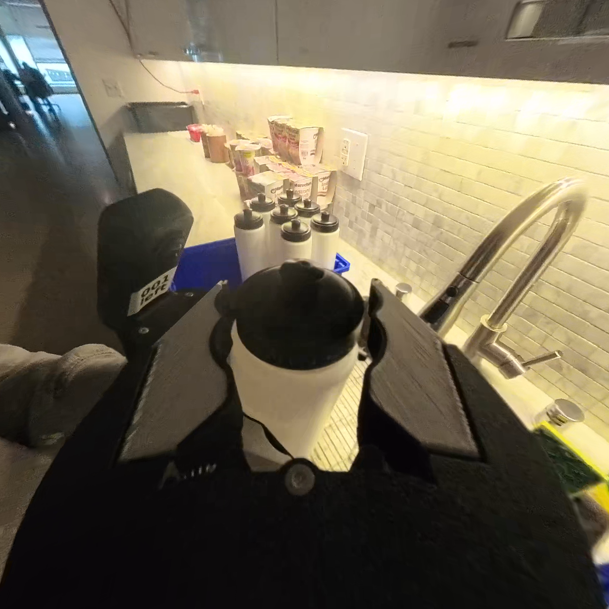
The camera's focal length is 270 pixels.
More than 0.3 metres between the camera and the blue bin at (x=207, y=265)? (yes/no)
yes

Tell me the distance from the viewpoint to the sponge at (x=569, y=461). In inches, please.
~15.9 inches

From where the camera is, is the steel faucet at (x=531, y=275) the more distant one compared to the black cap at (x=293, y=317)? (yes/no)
yes

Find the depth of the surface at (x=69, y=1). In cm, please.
~193.2 centimetres

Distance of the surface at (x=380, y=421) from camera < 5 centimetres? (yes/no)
no

